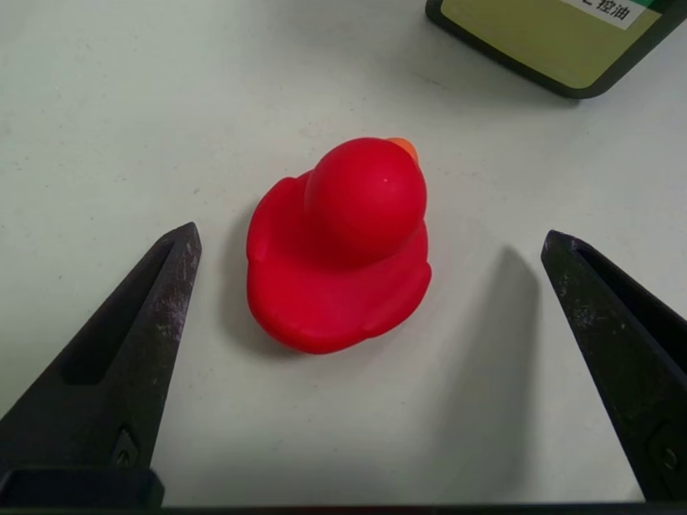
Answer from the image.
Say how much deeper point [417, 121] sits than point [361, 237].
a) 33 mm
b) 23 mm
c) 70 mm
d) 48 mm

d) 48 mm

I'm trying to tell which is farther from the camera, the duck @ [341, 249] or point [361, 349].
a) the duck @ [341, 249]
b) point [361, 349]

b) point [361, 349]

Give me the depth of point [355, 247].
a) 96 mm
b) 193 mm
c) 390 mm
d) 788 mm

a) 96 mm

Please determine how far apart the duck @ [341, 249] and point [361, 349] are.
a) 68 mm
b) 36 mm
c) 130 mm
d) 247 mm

b) 36 mm

